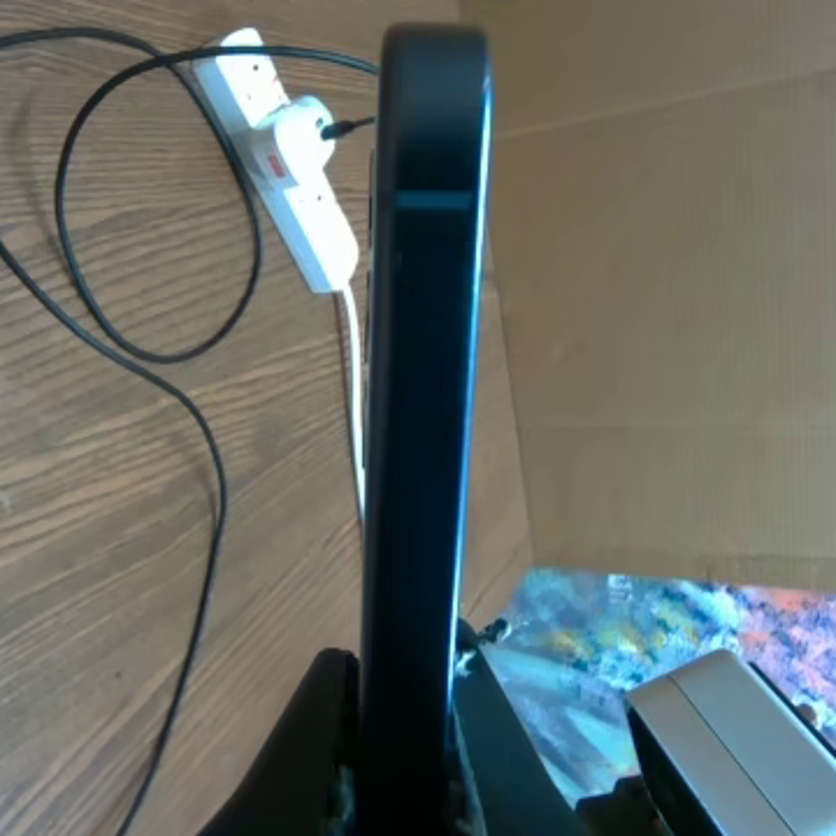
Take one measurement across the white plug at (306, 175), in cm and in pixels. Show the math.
Actual span ~ 18.6 cm
Opposite edges: (242, 57), (355, 265)
Span in pixels = sqrt((355 - 242)**2 + (265 - 57)**2) = 237 px
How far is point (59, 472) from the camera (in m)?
0.421
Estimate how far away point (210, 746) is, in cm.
51.8
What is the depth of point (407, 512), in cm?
6.9
